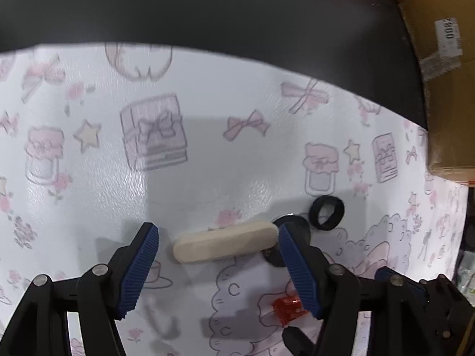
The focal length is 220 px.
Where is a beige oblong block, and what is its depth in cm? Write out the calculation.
Pixel: (248, 238)
Edge pixels: (223, 228), (228, 256)
Size in pixels = √((228 - 223)² + (256 - 228)²) = 28 px
True size ≈ 1.6 cm
Depth = focal length · true size / size in pixels = 220 · 1.6 / 28 = 12.6 cm
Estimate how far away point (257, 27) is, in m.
0.129
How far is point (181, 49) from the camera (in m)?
0.120
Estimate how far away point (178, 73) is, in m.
0.119
